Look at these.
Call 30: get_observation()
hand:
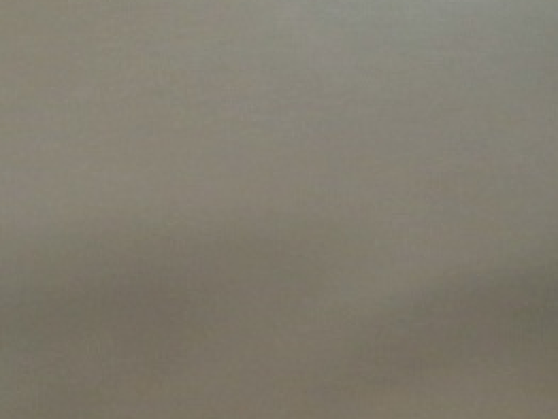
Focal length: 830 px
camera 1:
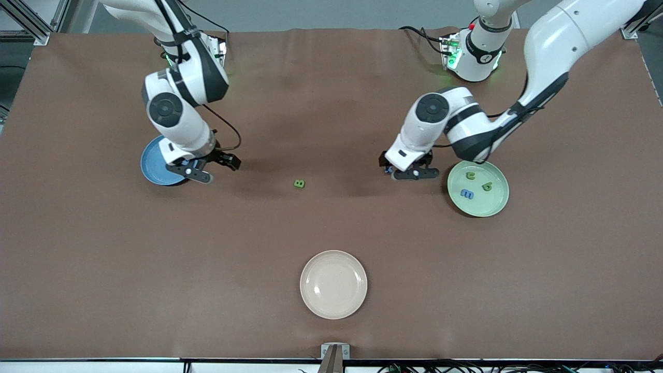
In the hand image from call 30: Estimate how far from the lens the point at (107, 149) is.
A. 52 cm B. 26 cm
B
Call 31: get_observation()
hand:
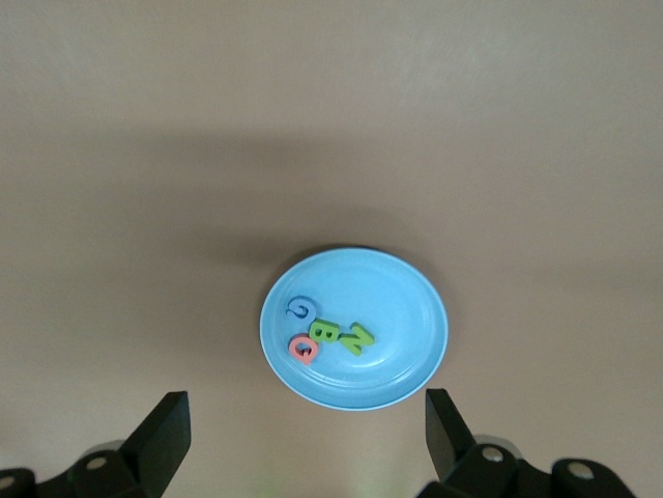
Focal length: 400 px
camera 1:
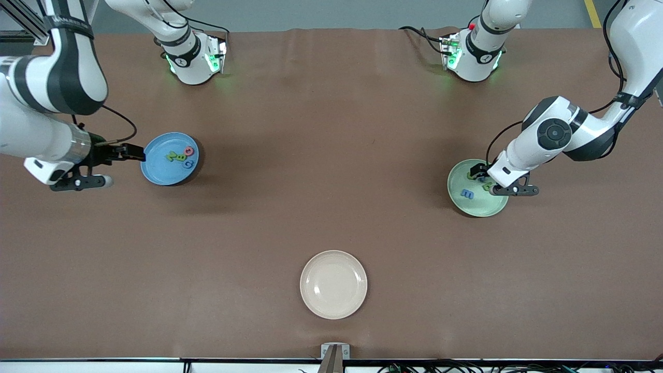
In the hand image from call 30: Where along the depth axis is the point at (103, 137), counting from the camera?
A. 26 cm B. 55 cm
A
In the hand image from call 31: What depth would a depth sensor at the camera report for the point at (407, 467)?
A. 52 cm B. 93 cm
A
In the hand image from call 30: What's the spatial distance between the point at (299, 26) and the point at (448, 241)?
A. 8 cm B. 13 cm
A
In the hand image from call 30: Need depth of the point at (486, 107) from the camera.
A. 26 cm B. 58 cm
A
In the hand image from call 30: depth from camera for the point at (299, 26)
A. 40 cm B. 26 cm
B
